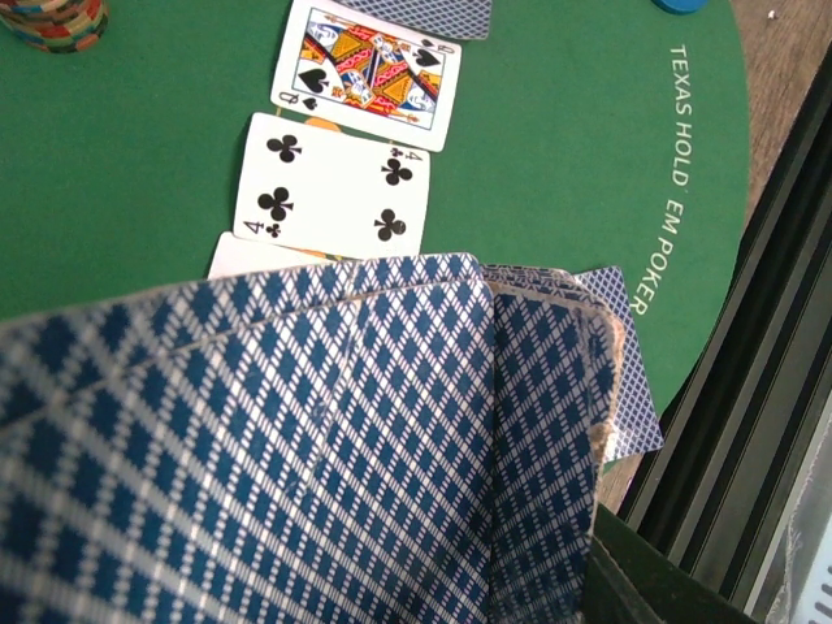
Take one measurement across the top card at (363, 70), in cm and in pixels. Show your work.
Real size ≈ 8.5 cm
Endpoints: (283, 47), (452, 97)
Apparent size = √((452 - 283)² + (97 - 47)²) = 176 px
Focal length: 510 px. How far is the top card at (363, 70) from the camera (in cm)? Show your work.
Distance = focal length × real size / apparent size = 510 × 8.5 / 176 = 24.6 cm
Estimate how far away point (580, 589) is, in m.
0.069
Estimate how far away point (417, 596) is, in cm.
7.1
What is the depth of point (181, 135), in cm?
22.6
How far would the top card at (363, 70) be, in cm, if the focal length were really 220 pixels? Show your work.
Distance = focal length × real size / apparent size = 220 × 8.5 / 176 = 10.6 cm
